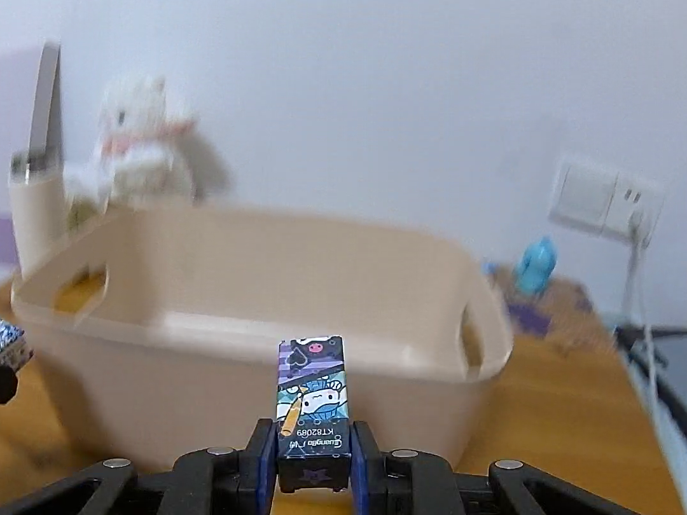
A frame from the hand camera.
Prompt: I'd like to know the width of the narrow cartoon-print box at 311,417. (Unit: metres) Round it.
Response: 0.02 m.

Prompt: Estimate the true distance between the blue figurine at 534,271 and the narrow cartoon-print box at 311,417.
(A) 1.10 m
(B) 0.52 m
(C) 0.24 m
(D) 2.35 m
Response: (B) 0.52 m

Prompt: What's the depth to the narrow cartoon-print box at 311,417?
(A) 0.13 m
(B) 0.06 m
(C) 0.09 m
(D) 0.19 m
Response: (A) 0.13 m

